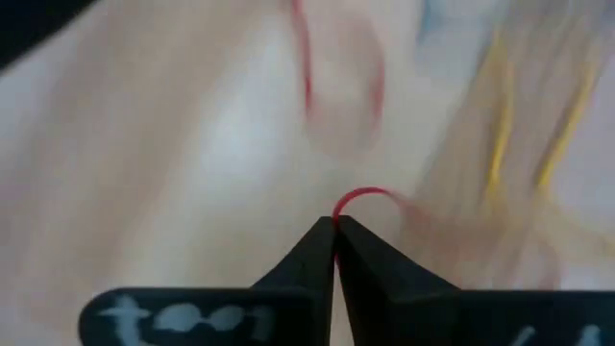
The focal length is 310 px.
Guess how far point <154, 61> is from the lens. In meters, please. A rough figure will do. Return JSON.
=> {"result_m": 0.15}
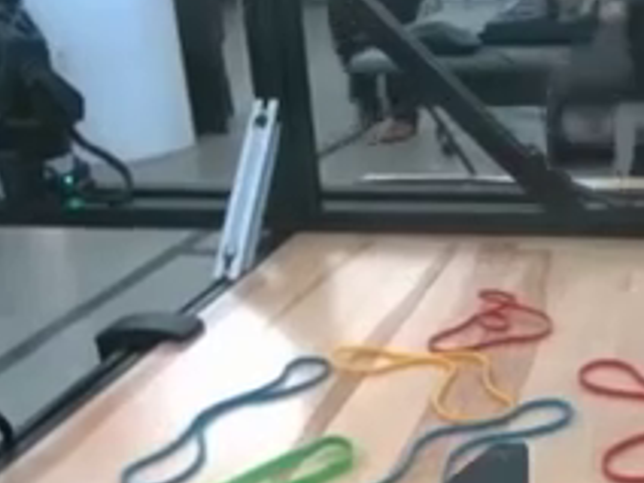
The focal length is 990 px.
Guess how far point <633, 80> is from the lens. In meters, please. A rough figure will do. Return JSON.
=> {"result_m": 0.41}
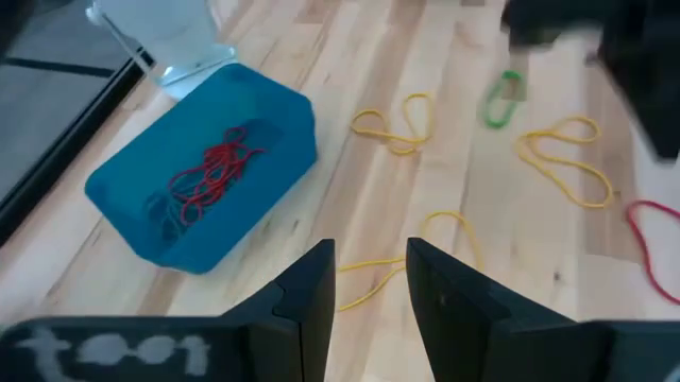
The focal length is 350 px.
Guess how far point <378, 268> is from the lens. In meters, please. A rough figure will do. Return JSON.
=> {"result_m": 0.28}
